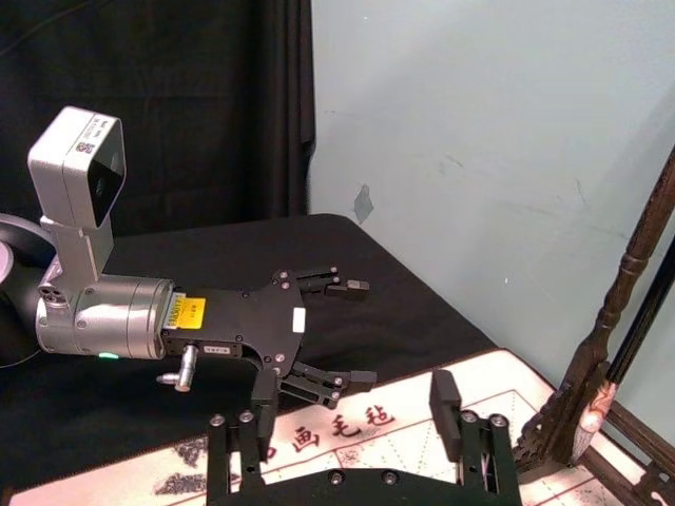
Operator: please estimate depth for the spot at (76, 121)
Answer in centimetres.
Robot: about 18.0cm
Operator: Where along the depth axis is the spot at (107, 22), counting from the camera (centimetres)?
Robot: about 65.4cm
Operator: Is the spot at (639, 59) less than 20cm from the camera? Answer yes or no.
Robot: no
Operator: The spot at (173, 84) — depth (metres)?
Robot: about 0.747m
